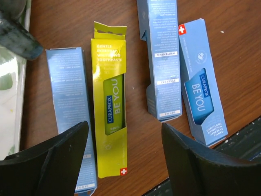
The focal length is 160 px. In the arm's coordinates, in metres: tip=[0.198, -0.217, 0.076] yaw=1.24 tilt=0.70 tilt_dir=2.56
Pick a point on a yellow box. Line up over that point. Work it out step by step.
Yellow box: at (124, 130)
Spot straight below the gripper: (118, 114)
Offset right in the image ≈ 0.006 m
Offset up in the image ≈ -0.017 m
Image right, in the arm's axes = (cos(yaw), sin(yaw)) = (cos(1.24), sin(1.24)) = (0.325, 0.946)
Image up, in the arm's axes = (-sin(yaw), cos(yaw)) = (-0.946, 0.325)
Move = offset right · image right + offset up · image up = 0.006 · (0.325, 0.946) + (-0.017) · (-0.946, 0.325) = (0.018, 0.000) m
New position = tip + move = (0.198, -0.217) + (0.018, 0.000) = (0.216, -0.217) m
Length of the move = √(0.018² + 0.000²) = 0.018 m
Lined up to begin with (within 0.02 m)? 0.018 < 0.02, so yes
